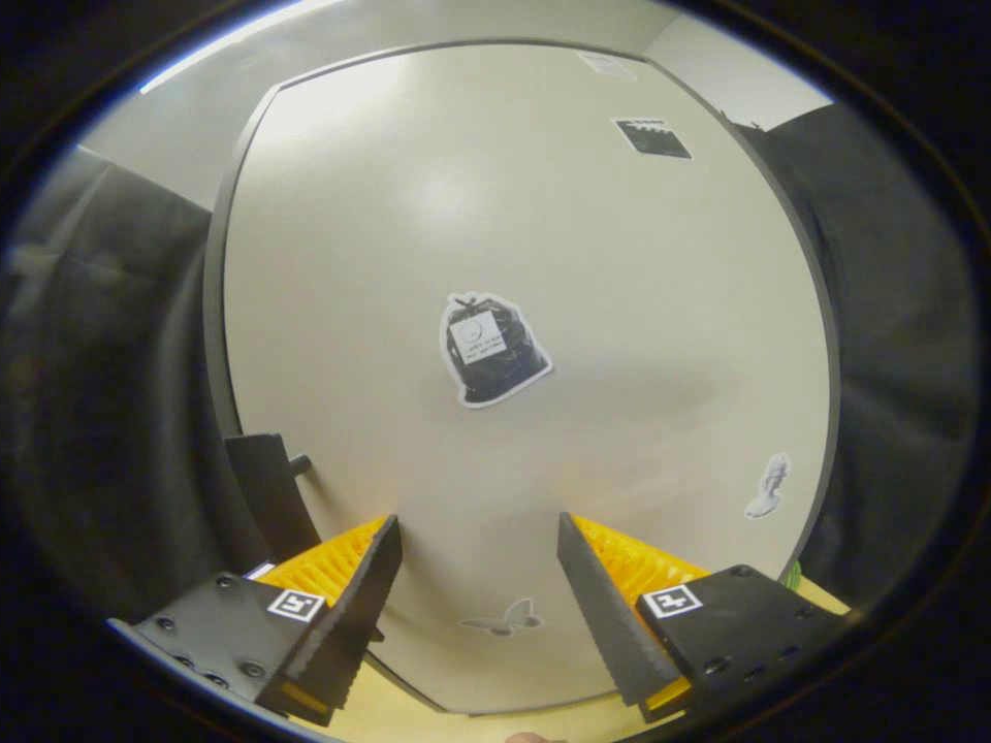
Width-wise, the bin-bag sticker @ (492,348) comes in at 3.6 centimetres.
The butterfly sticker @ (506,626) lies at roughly 13.8 centimetres from the camera.
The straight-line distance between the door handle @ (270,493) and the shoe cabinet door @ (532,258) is 14.4 centimetres.
